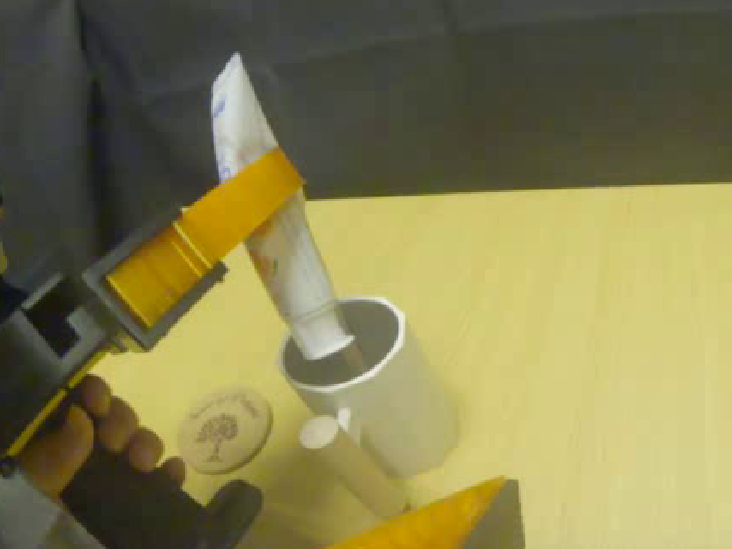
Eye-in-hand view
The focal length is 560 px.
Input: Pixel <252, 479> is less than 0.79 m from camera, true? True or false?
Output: True
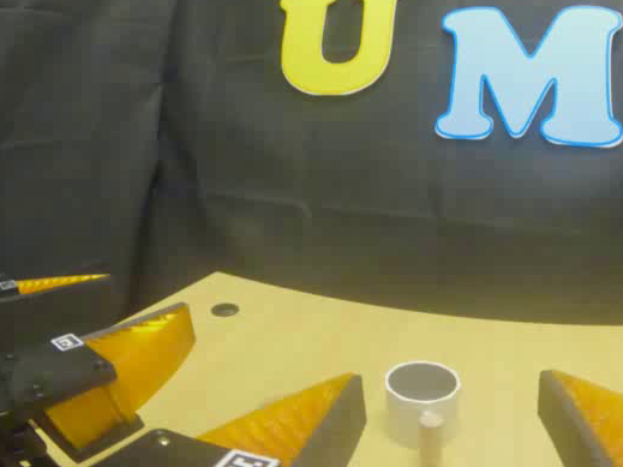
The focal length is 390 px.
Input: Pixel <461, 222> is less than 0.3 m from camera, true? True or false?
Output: False
